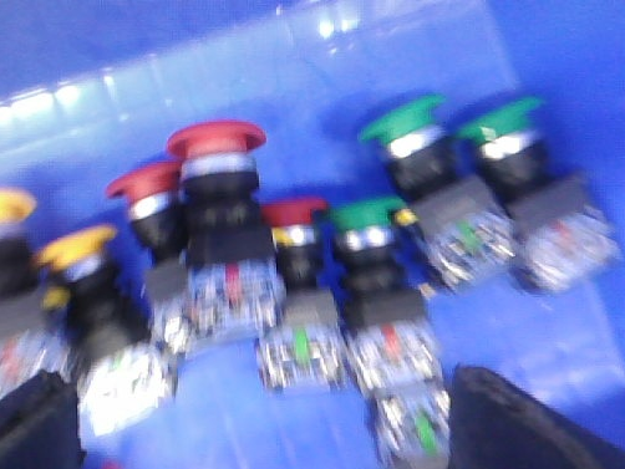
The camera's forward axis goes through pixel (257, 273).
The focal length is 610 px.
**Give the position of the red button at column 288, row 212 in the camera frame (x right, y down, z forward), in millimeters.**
(12, -24, 239)

